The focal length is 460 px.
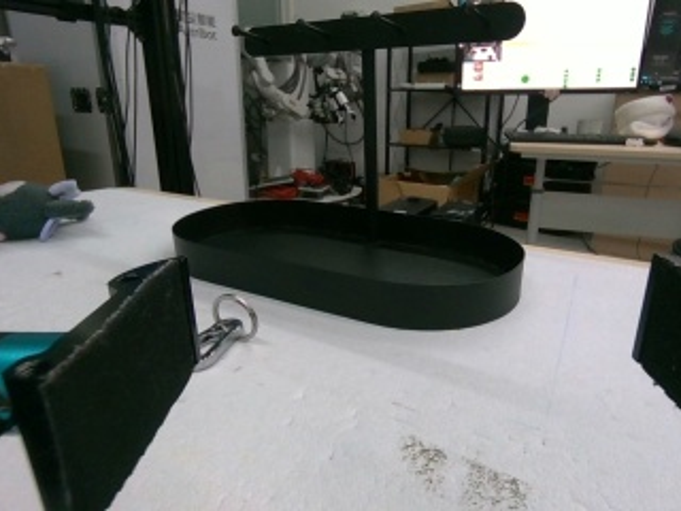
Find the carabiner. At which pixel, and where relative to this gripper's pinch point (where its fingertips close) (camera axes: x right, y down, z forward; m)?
(218, 324), offset (-0.086, 0.032, 0.164)

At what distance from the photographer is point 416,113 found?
3.450 m

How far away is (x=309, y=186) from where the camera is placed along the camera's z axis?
130.44 inches

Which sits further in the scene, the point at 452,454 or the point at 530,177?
the point at 530,177

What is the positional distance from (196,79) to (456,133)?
1753 millimetres

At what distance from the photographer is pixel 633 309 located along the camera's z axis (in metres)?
0.301

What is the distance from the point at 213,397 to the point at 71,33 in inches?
91.00

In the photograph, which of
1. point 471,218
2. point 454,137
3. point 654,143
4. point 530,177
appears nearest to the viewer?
point 654,143

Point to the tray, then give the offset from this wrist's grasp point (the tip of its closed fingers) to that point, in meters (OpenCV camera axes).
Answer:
[350, 288], offset (-0.009, 0.012, 0.179)

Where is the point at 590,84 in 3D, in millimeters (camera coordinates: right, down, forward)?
(851, -583, 1518)

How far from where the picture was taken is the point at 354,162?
3.515 meters

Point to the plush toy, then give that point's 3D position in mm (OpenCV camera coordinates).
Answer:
(9, 213), at (-309, -39, 446)

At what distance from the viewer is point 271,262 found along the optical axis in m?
0.318

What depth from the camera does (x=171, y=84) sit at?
136.5cm

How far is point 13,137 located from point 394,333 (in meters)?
2.122

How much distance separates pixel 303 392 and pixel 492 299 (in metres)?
0.133

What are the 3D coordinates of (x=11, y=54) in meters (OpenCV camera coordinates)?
(-1.552, -0.952, 2.259)

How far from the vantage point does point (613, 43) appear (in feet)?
4.776

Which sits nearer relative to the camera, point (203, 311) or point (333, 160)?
point (203, 311)

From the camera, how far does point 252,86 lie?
2910 millimetres
